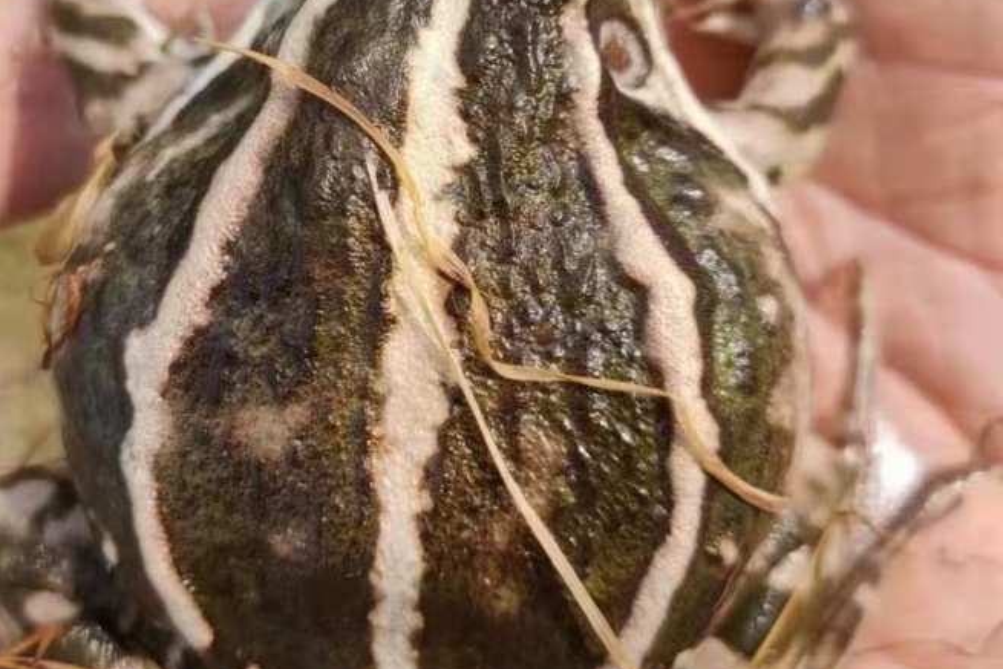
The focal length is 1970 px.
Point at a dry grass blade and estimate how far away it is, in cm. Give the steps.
Location: (473, 291)
Edge pixels: (198, 39), (781, 507)
Apparent size = √((781 − 198)² + (507 − 39)²) = 748 px
Physical size ≈ 4.7 cm
Distance = focal length × physical size / apparent size = 1970 × 4.7 / 748 = 12.4 cm
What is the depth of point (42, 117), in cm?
17.1
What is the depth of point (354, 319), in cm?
12.3
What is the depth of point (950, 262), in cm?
16.4
